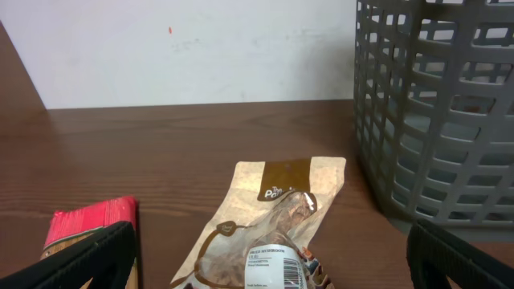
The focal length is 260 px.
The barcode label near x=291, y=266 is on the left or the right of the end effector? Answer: The barcode label near x=291, y=266? right.
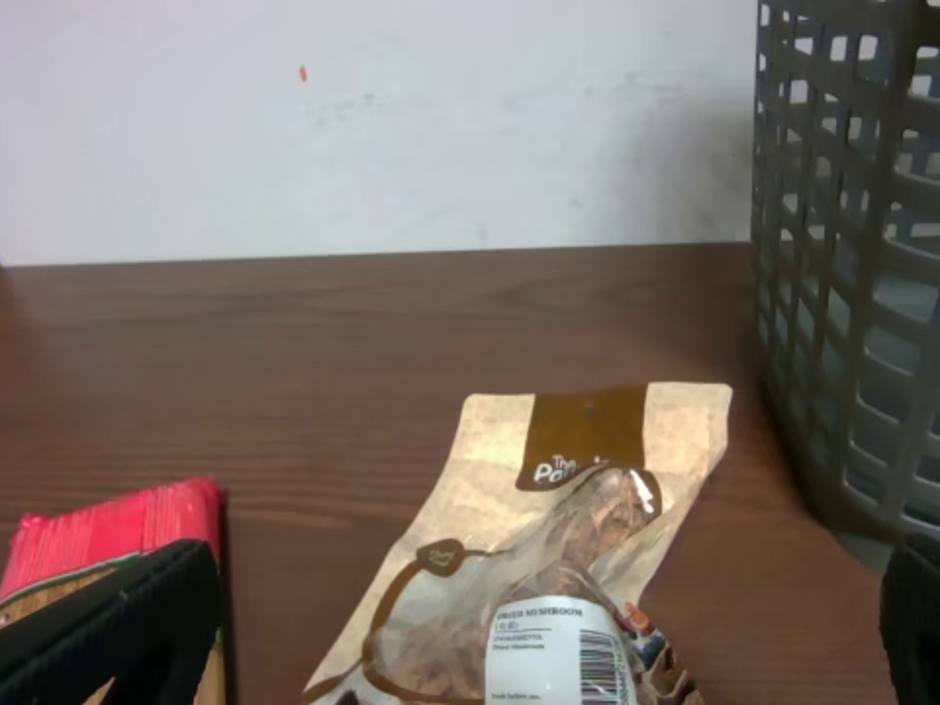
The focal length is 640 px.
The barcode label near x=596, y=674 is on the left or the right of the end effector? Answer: The barcode label near x=596, y=674? right.
